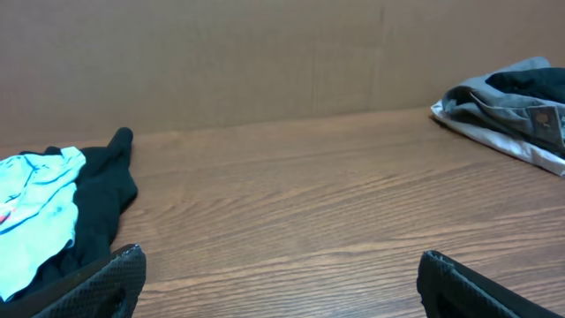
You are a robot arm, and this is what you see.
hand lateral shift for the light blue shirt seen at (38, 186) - 33.5 cm to the left
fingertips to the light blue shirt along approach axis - 26.0 cm
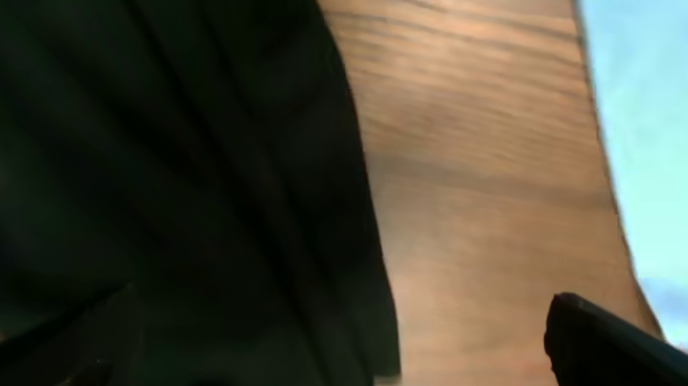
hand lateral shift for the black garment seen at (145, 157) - 9.1 cm to the left
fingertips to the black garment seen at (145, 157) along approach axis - 10.3 cm
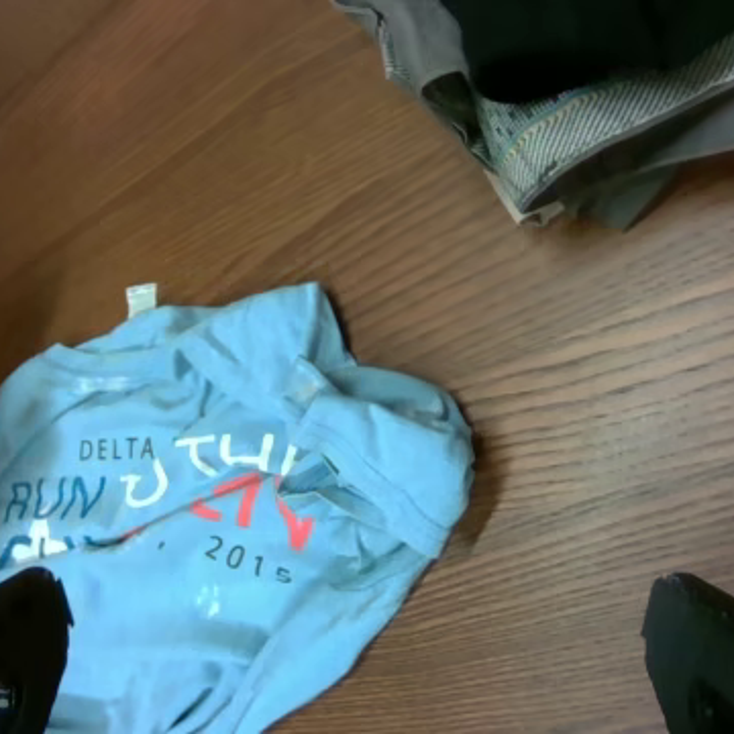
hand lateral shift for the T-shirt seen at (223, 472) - 7.9 cm to the left
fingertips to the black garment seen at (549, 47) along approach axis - 15.5 cm
